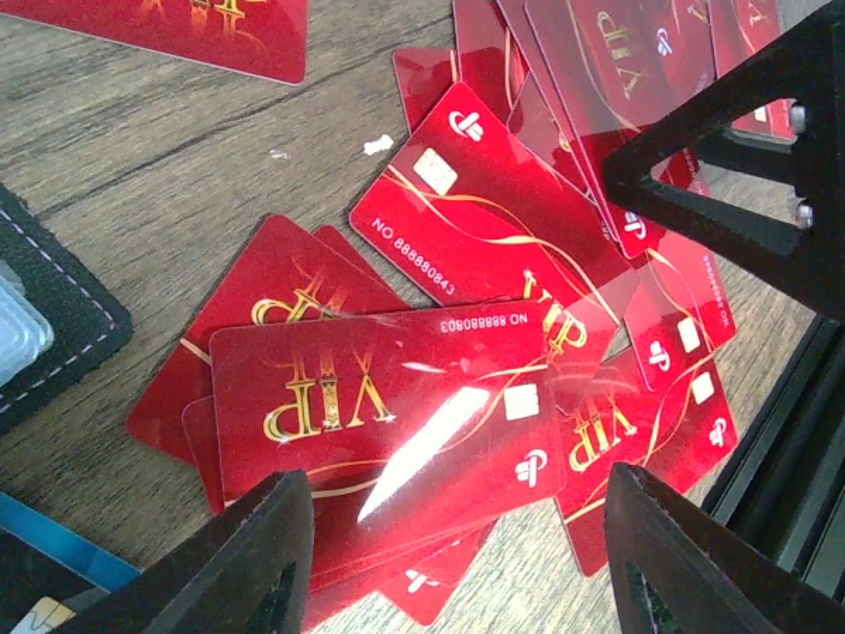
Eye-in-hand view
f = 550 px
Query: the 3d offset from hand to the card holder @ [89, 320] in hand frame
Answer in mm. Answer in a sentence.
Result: Reaching the card holder @ [89, 320] means the fingers travel 68mm left, 26mm up and 17mm forward.
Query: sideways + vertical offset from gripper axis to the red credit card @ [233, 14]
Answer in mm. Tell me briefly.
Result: It's 51mm left and 78mm up in the gripper's frame.
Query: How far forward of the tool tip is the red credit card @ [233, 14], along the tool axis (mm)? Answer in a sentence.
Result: In the pointing direction, the distance still to close between the jaws and the red credit card @ [233, 14] is 67mm.
